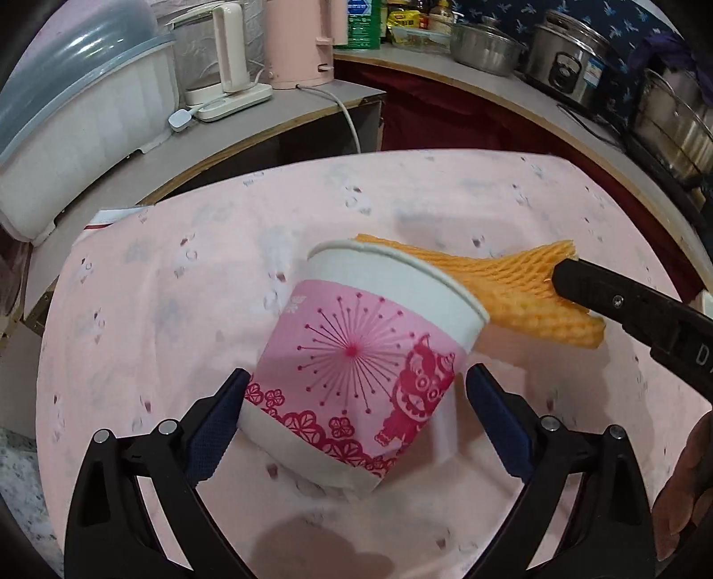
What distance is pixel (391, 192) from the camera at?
About 194 millimeters
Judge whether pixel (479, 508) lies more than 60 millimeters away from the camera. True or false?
True
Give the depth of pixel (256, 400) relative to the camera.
About 87 millimeters
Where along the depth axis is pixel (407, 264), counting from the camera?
About 96 millimeters
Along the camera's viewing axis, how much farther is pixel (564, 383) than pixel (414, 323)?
About 28 millimeters
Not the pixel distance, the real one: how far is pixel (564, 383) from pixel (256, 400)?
About 159 millimeters
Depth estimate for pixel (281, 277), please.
About 153 millimeters
